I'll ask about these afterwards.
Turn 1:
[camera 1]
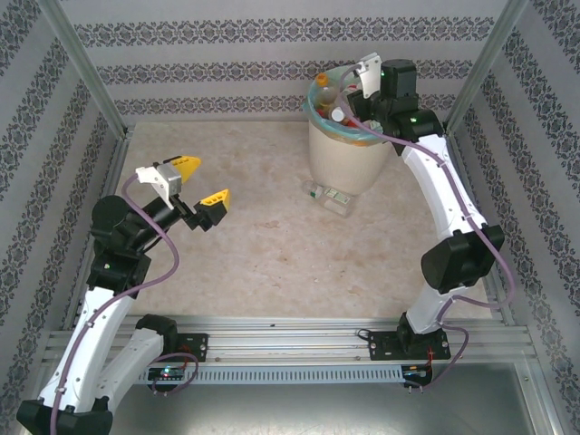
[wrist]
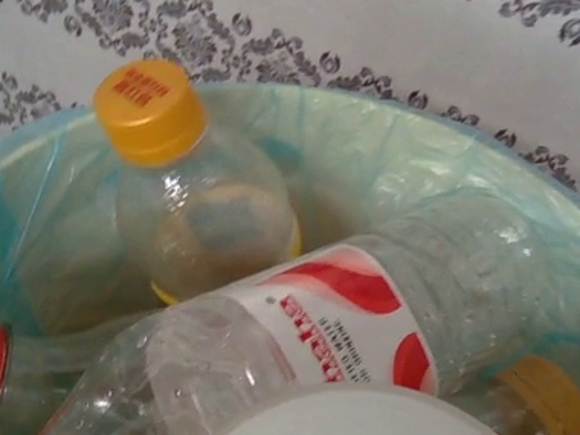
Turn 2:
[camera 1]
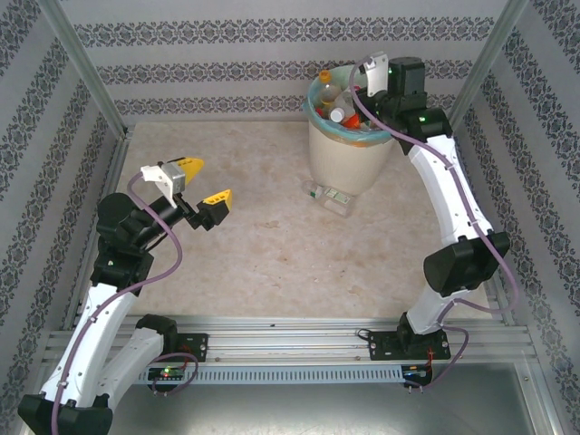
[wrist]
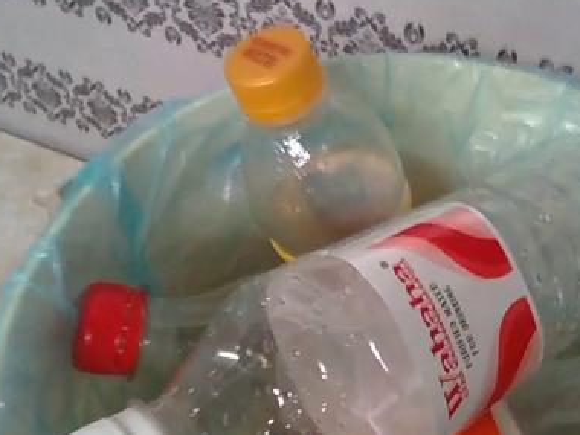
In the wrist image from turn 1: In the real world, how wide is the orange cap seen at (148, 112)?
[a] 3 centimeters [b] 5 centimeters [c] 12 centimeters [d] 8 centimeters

[a]

